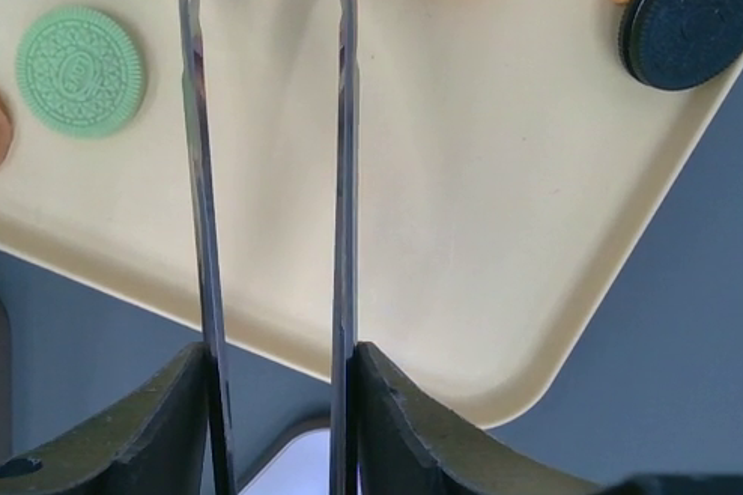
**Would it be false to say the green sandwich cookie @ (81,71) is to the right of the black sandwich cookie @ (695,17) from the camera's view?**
Yes

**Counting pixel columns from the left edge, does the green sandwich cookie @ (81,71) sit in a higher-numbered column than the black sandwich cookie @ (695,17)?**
No

